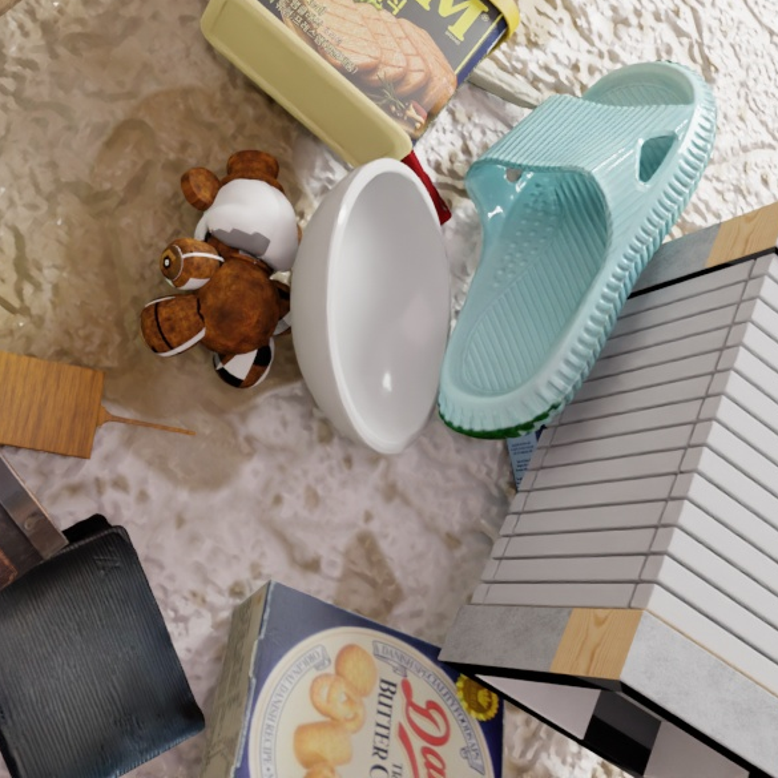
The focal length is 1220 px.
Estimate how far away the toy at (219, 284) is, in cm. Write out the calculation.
Edge pixels: (275, 159), (215, 367)
Real span ~ 11.0 cm
Apparent span = sqrt((275 - 215)**2 + (367 - 159)**2) = 216 px
Depth = focal length * real span / apparent span = 1220 * 11.0 / 216 = 62.1 cm
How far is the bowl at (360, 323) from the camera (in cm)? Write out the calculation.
Edge pixels: (383, 157), (362, 445)
Real span ~ 14.8 cm
Apparent span = sqrt((383 - 362)**2 + (445 - 157)**2) = 289 px
Depth = focal length * real span / apparent span = 1220 * 14.8 / 289 = 62.5 cm
